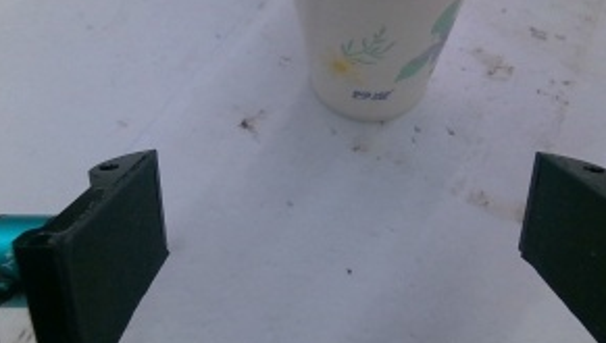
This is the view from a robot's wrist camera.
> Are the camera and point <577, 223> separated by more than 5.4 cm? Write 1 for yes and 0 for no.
1
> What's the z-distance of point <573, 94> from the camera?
Around 19.7 cm.
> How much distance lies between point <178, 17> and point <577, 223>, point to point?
Around 21.1 cm.
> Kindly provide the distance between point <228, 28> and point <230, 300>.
Around 13.8 cm.
